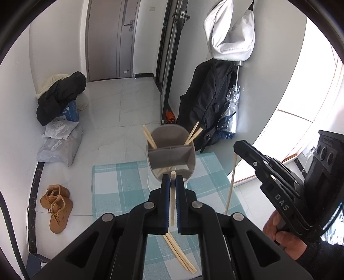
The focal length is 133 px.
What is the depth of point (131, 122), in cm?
122.4
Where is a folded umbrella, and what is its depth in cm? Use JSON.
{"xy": [231, 116], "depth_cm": 47.2}
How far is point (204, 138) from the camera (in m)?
0.560
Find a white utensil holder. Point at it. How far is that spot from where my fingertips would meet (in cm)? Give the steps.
Where the fingertips would meet: at (171, 181), depth ≈ 13.1 cm
White utensil holder: at (189, 169), depth ≈ 30.8 cm
Forward = object depth − fingertip depth = 30.8 − 13.1 = 17.7 cm
Right of the fingertips ≈ 4.2 cm
Down from the fingertips ≈ 1.9 cm
Distance = √(forward² + right² + down²) = √(17.7² + 4.2² + 1.9²) = 18.3 cm
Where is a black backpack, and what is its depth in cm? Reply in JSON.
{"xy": [206, 107], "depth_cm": 49.1}
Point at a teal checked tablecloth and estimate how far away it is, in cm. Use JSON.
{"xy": [116, 185], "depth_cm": 36.1}
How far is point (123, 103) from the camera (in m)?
1.442
